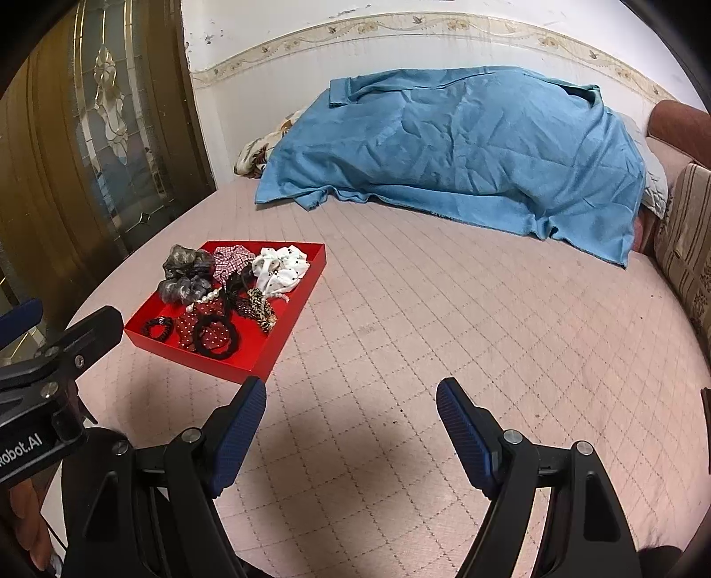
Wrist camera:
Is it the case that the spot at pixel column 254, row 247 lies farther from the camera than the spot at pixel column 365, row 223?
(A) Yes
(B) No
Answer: (B) No
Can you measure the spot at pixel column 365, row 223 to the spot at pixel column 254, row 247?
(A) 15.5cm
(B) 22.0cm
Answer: (B) 22.0cm
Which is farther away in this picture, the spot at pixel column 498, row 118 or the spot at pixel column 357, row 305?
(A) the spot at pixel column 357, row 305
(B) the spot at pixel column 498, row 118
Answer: (B) the spot at pixel column 498, row 118
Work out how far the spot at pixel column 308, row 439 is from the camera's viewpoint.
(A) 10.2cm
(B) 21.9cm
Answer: (B) 21.9cm
